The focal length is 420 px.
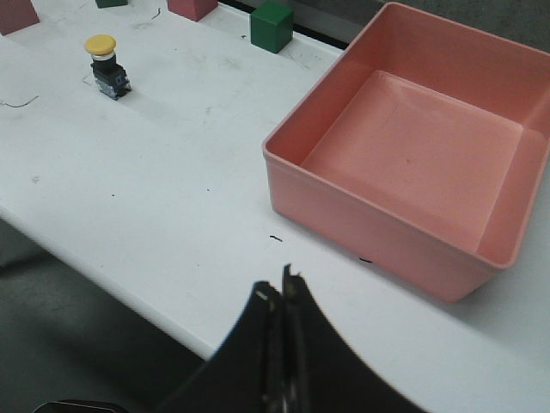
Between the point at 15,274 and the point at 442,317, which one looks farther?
the point at 15,274

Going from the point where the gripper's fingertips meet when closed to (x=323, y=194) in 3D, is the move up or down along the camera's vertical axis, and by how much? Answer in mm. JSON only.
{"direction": "up", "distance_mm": 33}

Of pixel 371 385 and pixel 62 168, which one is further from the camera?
pixel 62 168

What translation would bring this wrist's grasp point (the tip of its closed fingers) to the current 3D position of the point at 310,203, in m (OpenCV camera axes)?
(0.035, -0.025, 0.307)

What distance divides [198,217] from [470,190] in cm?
32.1

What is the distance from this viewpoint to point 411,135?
21.82 inches

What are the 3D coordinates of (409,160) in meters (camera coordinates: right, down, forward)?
(0.171, -0.045, 0.529)

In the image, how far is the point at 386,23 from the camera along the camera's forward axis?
0.565 m

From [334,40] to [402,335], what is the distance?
18.22 inches

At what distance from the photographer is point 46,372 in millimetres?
1072

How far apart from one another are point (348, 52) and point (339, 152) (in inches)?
4.64

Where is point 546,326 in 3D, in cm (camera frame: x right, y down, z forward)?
(26.5, 12.6, 41.2)

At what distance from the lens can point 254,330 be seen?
85 mm

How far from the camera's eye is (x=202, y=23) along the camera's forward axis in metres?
0.695

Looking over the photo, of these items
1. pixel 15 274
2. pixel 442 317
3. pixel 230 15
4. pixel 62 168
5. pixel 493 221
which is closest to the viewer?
pixel 442 317

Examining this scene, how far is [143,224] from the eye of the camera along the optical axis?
0.465 metres

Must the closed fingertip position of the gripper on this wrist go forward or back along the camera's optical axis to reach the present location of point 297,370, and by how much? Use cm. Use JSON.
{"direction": "back", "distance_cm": 4.3}

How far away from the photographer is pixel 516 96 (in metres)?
0.552

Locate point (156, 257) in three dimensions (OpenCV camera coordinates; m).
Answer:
(-0.120, 0.064, 0.441)

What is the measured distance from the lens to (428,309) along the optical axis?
419mm

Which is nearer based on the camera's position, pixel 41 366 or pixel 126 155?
pixel 126 155

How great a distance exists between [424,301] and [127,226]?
32.0 centimetres

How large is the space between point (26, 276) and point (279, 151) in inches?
43.15

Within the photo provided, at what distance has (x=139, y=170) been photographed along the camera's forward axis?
51.0 centimetres

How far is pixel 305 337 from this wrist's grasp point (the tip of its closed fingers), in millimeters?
35

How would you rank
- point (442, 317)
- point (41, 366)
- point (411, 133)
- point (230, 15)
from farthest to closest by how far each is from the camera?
1. point (41, 366)
2. point (230, 15)
3. point (411, 133)
4. point (442, 317)

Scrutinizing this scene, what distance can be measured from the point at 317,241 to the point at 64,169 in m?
0.309
